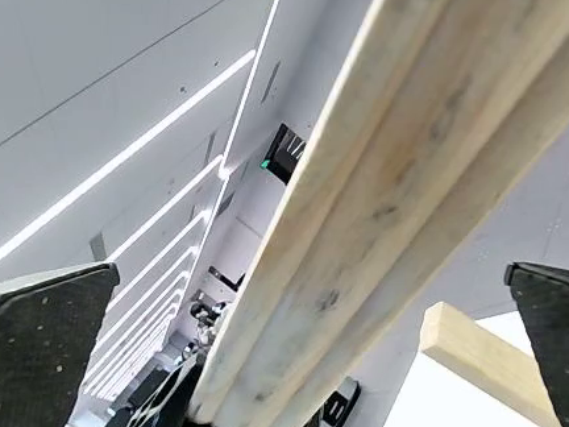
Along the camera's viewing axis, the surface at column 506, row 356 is 23.1 cm out.
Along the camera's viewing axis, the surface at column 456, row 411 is 53.2 cm out.
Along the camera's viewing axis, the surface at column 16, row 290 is 6.7 cm out.
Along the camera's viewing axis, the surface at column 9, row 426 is 6.9 cm out.
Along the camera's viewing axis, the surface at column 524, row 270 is 8.9 cm out.
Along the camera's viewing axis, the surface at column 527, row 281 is 8.9 cm out.
